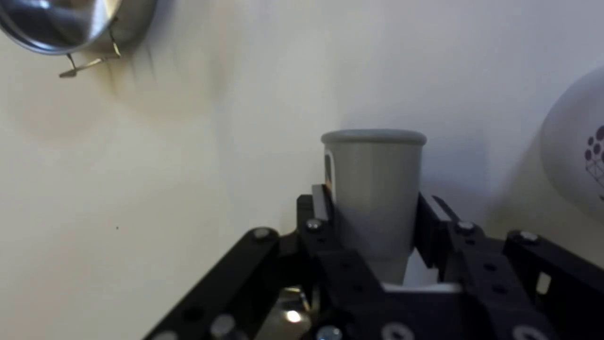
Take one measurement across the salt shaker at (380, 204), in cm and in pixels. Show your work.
Real size ≈ 3.8 cm
Edge pixels: (331, 198), (416, 209)
Size in pixels = √((416 - 331)² + (209 - 198)²) = 86 px
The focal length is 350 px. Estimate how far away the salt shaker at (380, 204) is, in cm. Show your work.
Distance from the camera = focal length × real size / size in pixels = 350 × 3.8 / 86 = 15.5 cm
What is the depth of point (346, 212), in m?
0.153
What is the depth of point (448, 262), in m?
0.120
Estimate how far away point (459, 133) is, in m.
0.188
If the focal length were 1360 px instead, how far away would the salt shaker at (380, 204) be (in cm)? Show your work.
Distance from the camera = focal length × real size / size in pixels = 1360 × 3.8 / 86 = 60.1 cm
